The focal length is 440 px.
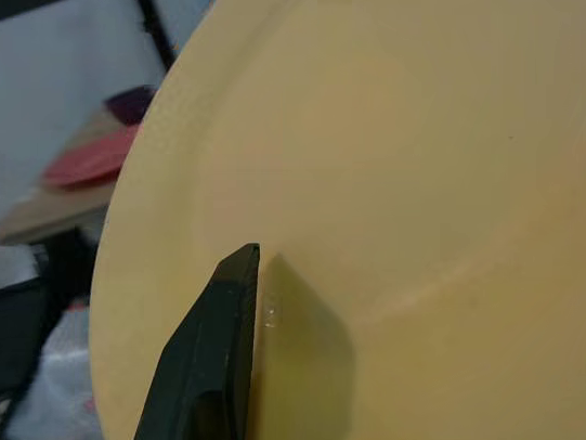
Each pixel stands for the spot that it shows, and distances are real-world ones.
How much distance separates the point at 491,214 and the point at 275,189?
0.06 metres

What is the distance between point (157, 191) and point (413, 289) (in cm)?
9.6

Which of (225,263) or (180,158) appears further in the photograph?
(180,158)

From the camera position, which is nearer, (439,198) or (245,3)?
(439,198)

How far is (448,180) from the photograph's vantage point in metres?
0.10

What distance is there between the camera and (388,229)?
0.11 meters

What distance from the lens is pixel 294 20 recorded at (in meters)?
0.15

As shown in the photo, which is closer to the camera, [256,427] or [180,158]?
[256,427]

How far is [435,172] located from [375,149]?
0.062 ft

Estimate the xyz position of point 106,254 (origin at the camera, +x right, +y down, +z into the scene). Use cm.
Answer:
(-6.1, 1.1, 14.2)

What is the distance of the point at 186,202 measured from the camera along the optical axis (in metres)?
0.15

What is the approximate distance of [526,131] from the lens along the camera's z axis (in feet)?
0.32

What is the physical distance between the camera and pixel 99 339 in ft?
0.42

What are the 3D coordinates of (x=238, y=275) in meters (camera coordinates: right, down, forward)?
(-0.011, 0.011, 0.091)

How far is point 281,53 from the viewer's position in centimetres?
15.3

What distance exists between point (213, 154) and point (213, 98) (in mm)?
23

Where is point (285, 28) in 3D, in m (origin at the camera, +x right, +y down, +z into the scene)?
(-0.003, -0.068, 0.153)

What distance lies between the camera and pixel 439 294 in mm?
95

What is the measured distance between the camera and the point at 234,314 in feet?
0.27

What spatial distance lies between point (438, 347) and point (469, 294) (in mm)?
13

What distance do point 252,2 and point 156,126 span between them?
0.190 ft
